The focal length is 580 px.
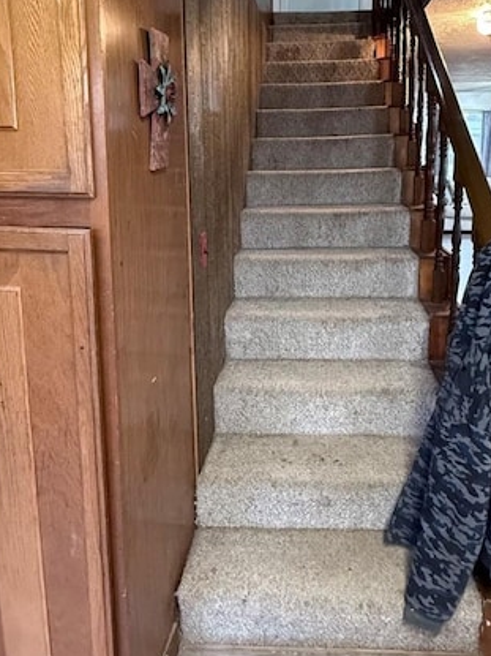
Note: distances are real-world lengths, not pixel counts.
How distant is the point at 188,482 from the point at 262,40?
2.86 meters

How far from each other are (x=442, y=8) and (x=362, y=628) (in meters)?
3.34

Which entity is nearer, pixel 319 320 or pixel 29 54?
pixel 29 54

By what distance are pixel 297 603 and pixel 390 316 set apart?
3.40 feet

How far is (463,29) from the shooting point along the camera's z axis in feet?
12.7

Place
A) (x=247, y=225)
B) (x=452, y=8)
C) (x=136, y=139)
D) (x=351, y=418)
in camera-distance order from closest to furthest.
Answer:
1. (x=136, y=139)
2. (x=351, y=418)
3. (x=247, y=225)
4. (x=452, y=8)

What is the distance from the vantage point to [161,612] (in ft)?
5.50

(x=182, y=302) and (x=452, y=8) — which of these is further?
(x=452, y=8)

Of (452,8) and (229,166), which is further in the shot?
(452,8)

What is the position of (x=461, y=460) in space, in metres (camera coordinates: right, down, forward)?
(0.57, 0.33, 1.56)

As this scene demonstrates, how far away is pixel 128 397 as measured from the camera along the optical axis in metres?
1.31

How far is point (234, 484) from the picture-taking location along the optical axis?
1.97 metres

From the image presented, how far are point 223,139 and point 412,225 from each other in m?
0.97

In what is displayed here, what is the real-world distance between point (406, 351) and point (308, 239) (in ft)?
2.48

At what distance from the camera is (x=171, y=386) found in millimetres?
1636

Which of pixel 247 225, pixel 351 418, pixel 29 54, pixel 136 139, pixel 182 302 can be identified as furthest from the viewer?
pixel 247 225

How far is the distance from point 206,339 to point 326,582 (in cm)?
81

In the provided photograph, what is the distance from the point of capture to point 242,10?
264cm

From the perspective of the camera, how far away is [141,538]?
1.47 m

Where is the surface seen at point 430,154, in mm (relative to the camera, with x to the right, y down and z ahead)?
(827, -783, 2440)

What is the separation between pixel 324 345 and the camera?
233cm

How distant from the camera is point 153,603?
1607 millimetres

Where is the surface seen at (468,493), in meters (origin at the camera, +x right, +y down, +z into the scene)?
(0.59, 0.42, 1.57)
